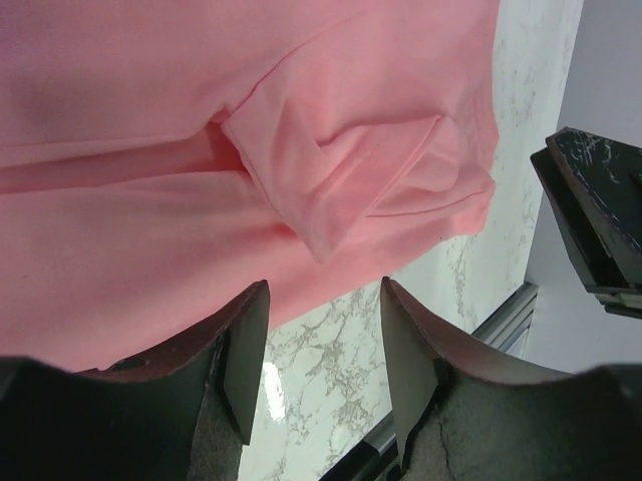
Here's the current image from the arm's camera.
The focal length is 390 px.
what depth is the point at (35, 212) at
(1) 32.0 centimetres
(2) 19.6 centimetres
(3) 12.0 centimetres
3
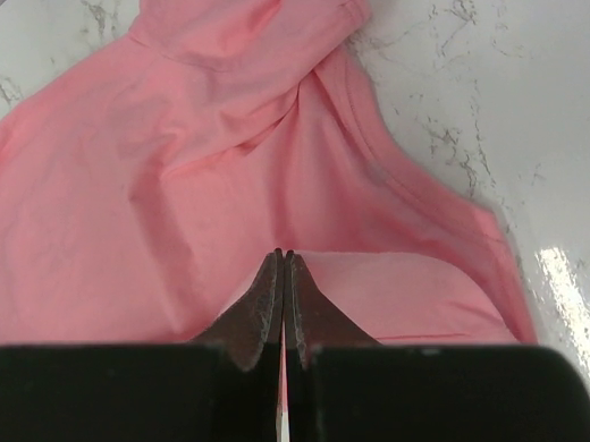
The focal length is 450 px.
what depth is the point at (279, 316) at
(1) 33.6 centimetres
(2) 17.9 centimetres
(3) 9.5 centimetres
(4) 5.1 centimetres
3
